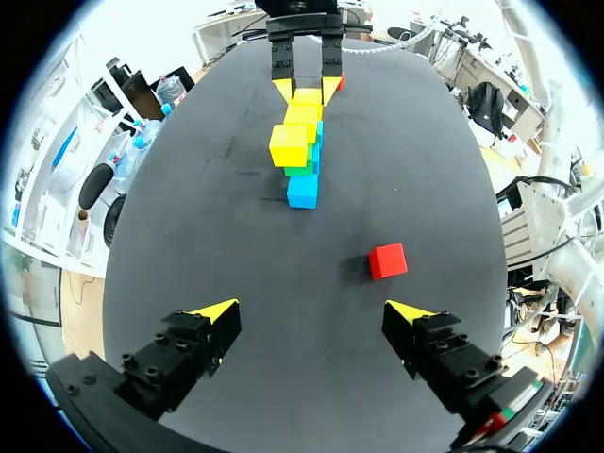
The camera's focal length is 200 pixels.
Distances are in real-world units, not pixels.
Input: distance point column 285, row 210 and point column 347, row 376
Output: approximately 20.6 cm
Input: Relative to the camera, is point column 458, row 347 farther off than point column 148, row 209? (yes/no)
Output: no
Input: Estimate the camera's range to point column 231, row 174.
Output: approximately 25.3 cm
